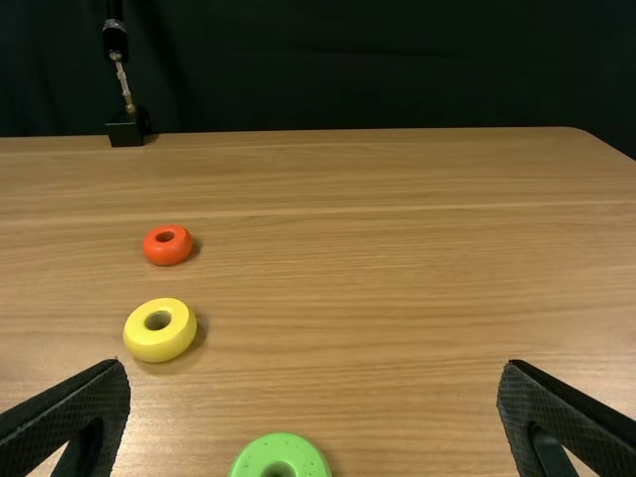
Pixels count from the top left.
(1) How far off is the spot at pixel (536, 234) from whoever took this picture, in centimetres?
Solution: Around 38.2 cm
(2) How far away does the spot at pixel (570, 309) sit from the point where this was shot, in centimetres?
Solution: Around 30.2 cm
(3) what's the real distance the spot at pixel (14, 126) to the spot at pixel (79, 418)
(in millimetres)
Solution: Around 853 mm
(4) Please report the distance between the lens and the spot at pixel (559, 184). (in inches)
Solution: Around 18.2 in
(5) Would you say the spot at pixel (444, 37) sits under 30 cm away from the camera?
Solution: No
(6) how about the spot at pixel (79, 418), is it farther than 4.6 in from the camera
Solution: No
